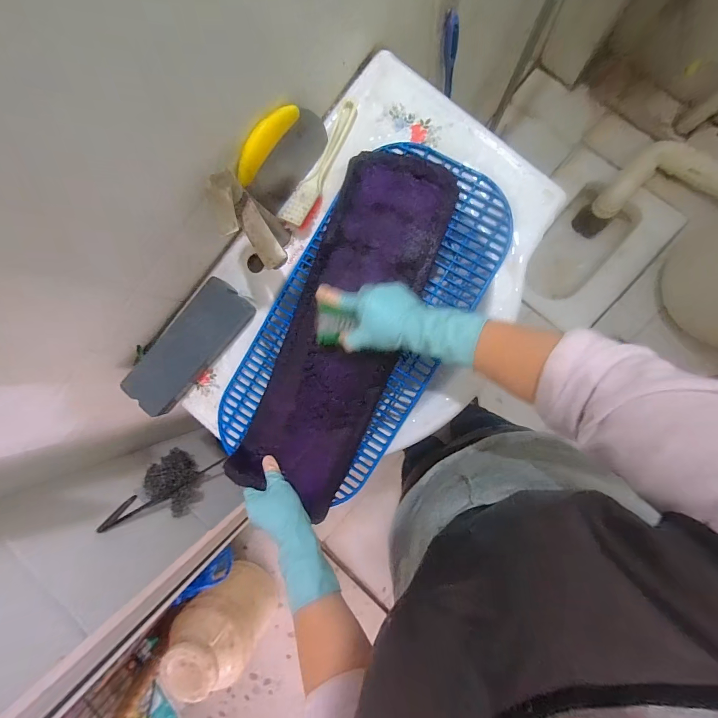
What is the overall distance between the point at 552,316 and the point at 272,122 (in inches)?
48.83

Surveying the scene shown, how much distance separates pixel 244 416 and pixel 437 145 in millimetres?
501

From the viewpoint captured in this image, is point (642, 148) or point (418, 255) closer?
point (418, 255)

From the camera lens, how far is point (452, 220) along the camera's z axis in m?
0.52

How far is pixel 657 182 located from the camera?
121.8 centimetres

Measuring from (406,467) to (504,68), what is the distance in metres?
1.06

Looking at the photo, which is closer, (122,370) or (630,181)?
(122,370)

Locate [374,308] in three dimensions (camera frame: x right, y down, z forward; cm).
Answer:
(1.8, -6.4, 44.6)

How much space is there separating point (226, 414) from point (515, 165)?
22.35 inches

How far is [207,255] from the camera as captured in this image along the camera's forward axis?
1.774 feet

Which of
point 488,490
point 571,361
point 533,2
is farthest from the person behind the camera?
point 533,2

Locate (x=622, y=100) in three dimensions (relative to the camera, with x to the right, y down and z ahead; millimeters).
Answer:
(893, -879, 1223)

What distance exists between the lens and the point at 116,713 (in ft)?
3.31

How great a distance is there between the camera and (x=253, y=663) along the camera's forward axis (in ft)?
4.89

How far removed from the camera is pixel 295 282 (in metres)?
0.55

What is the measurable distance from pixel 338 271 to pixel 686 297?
4.010ft

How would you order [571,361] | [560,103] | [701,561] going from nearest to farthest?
[701,561] → [571,361] → [560,103]

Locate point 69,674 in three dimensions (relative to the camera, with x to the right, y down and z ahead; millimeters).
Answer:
(-424, 461, 519)

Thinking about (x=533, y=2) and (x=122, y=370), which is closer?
(x=122, y=370)

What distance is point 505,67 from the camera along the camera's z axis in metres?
0.90

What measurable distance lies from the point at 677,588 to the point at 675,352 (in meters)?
1.39

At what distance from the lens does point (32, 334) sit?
1.474ft

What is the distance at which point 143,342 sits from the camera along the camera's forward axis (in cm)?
56.7
